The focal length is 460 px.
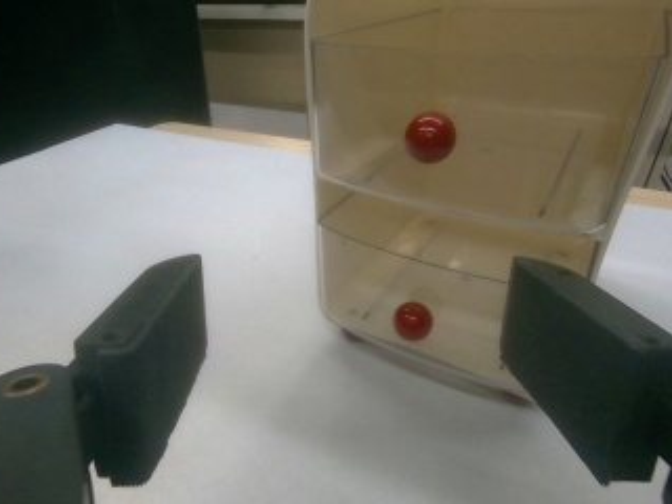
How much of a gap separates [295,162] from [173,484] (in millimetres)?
385

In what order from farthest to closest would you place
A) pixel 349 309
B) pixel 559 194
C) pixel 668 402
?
pixel 349 309, pixel 559 194, pixel 668 402

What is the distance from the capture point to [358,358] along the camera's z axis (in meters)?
0.261

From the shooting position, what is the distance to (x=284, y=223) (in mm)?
397

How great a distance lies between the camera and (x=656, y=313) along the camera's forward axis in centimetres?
29.3

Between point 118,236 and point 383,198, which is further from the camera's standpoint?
point 118,236

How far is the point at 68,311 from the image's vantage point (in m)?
0.296

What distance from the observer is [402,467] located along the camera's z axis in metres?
0.204

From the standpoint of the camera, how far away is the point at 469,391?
241 mm

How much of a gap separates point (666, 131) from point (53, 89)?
1592mm

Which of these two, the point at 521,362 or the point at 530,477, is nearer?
the point at 521,362

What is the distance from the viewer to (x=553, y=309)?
83 mm

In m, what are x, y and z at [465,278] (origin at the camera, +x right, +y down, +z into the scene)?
(0.053, 0.011, 0.192)

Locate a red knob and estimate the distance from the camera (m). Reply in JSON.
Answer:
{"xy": [412, 320], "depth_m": 0.197}

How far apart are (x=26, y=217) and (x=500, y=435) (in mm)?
433

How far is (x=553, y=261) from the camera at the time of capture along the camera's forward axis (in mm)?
174

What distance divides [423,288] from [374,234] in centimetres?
3.3

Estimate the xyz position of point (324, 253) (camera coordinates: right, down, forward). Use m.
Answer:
(-0.006, 0.001, 0.238)
